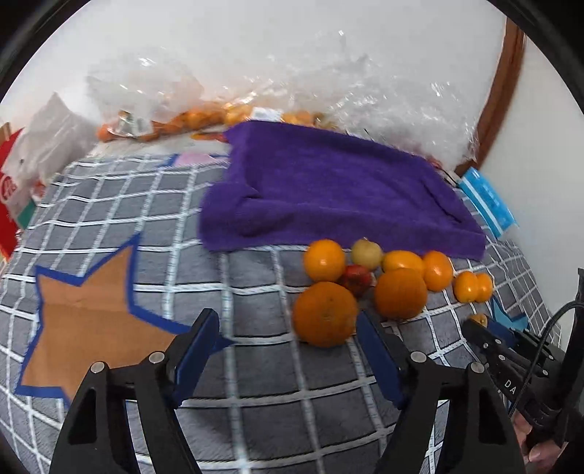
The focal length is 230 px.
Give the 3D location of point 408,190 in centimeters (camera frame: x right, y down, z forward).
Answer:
(18.4, -9.8, 30.1)

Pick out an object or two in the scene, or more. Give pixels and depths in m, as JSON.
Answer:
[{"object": "small red fruit", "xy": [357, 279], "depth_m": 0.162}, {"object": "pale yellow fruit", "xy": [366, 252], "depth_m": 0.174}, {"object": "large orange", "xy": [325, 314], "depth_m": 0.124}]

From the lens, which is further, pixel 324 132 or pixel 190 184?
pixel 324 132

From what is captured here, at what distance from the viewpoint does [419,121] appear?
302 millimetres

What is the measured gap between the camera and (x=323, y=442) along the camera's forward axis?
0.09m

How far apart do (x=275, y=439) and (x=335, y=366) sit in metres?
0.06

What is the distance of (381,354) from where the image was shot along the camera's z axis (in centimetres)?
7.4

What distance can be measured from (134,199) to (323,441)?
263 millimetres

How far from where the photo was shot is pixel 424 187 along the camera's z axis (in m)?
0.33

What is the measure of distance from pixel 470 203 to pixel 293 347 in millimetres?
447

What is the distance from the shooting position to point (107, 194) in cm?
18.8

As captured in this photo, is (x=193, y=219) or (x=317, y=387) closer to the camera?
(x=317, y=387)

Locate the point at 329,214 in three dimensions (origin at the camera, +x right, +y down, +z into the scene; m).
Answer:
(0.032, -0.031, 0.174)

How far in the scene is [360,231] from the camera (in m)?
0.18

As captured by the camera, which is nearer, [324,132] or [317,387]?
[317,387]

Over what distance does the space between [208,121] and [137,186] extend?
0.21 metres

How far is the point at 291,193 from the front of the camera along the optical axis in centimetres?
23.0

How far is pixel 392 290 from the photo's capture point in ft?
0.48
